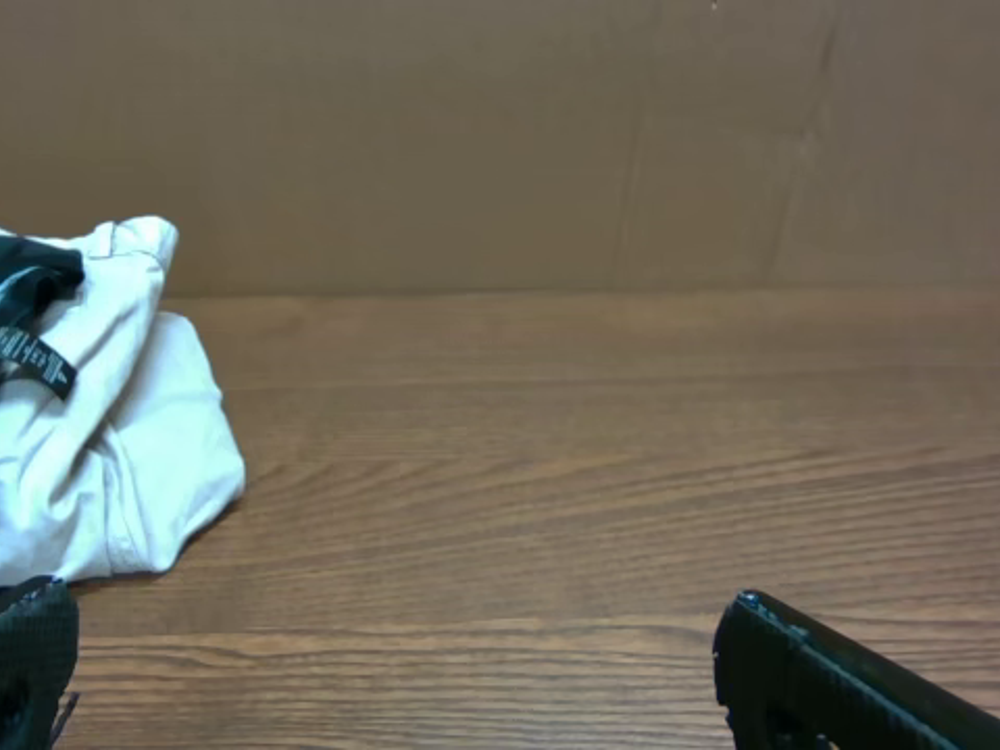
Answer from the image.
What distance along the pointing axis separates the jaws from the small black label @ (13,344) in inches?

8.6

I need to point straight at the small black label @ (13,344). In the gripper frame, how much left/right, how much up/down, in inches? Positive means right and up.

[-7.2, -2.1]

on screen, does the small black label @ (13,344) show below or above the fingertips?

above

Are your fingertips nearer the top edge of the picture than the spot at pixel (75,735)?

yes

